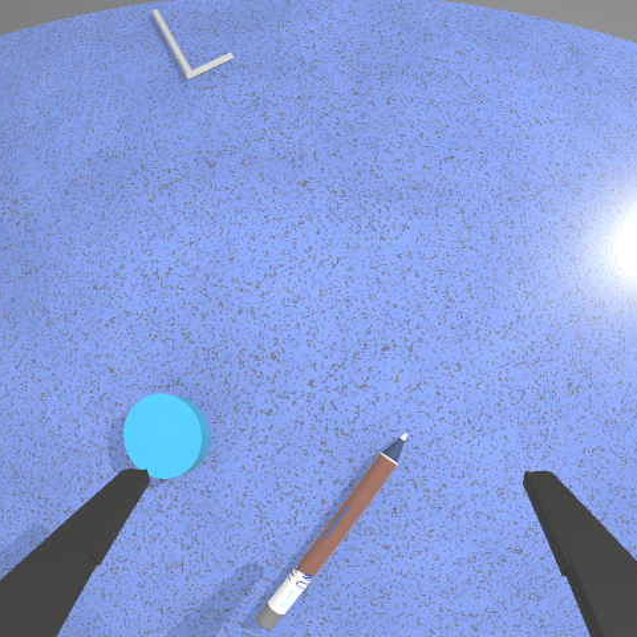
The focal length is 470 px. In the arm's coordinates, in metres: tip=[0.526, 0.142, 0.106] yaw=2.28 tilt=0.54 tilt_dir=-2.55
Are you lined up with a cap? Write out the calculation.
Cap: at (166, 435)
Going straight down, the gripper lands at: (332, 459)
Gap right in the picture: about -0.064 m
Gap up in the picture: about 0.008 m
Picture right, in the arm's axes = (cos(yaw), sin(yaw)) = (cos(2.28), sin(2.28)) = (-0.651, 0.759)
Picture up, in the arm's axes = (-sin(yaw), cos(yaw)) = (-0.759, -0.651)
Move = gap right * picture right + gap up * picture up = -0.064 * (-0.651, 0.759) + 0.008 * (-0.759, -0.651) = (0.036, -0.054) m
New position = tip + move = (0.526, 0.142) + (0.036, -0.054) = (0.562, 0.088) m
Length of the move = sqrt(0.036^2 + (-0.054)^2) = 0.065 m
Lined up (within 0.02 m)? 0.065 >= 0.02, so no
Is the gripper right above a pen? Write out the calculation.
Pen: at (331, 535)
Going straight down, the gripper lands at: (332, 459)
Gap right in the picture: about -0.001 m
Gap up in the picture: about -0.030 m
Picture right, in the arm's axes = (cos(yaw), sin(yaw)) = (cos(2.28), sin(2.28)) = (-0.651, 0.759)
Picture up, in the arm's axes = (-sin(yaw), cos(yaw)) = (-0.759, -0.651)
Move = gap right * picture right + gap up * picture up = -0.001 * (-0.651, 0.759) + (-0.030) * (-0.759, -0.651) = (0.023, 0.019) m
New position = tip + move = (0.526, 0.142) + (0.023, 0.019) = (0.549, 0.161) m
Length of the move = sqrt(0.023^2 + 0.019^2) = 0.030 m
Lined up (within 0.02 m)? 0.030 >= 0.02, so no
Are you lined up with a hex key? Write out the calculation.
Hex key: at (182, 57)
Going straight down, the gripper lands at: (332, 459)
Gap right in the picture: about -0.085 m
Gap up in the picture: about 0.201 m
Picture right, in the arm's axes = (cos(yaw), sin(yaw)) = (cos(2.28), sin(2.28)) = (-0.651, 0.759)
Picture up, in the arm's axes = (-sin(yaw), cos(yaw)) = (-0.759, -0.651)
Move = gap right * picture right + gap up * picture up = -0.085 * (-0.651, 0.759) + 0.201 * (-0.759, -0.651) = (-0.097, -0.195) m
New position = tip + move = (0.526, 0.142) + (-0.097, -0.195) = (0.429, -0.053) m
Length of the move = sqrt((-0.097)^2 + (-0.195)^2) = 0.218 m
Lined up (within 0.02 m)? 0.218 >= 0.02, so no
